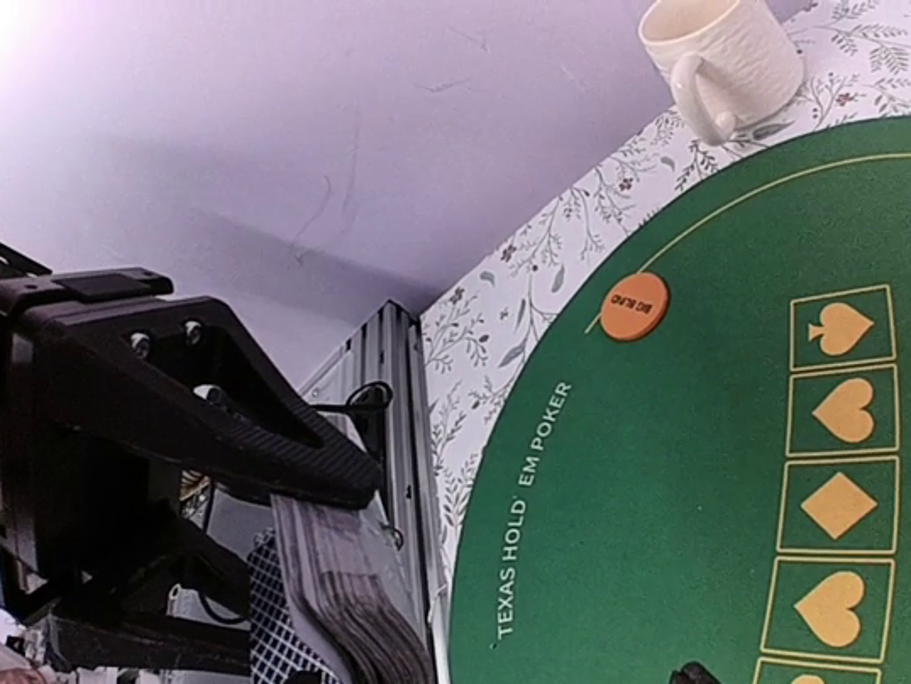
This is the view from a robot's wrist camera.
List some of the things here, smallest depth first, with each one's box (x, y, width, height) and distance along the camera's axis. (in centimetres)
1. white mug: [638, 0, 166, 146]; 31.2 cm
2. orange poker chip: [601, 273, 70, 69]; 35.4 cm

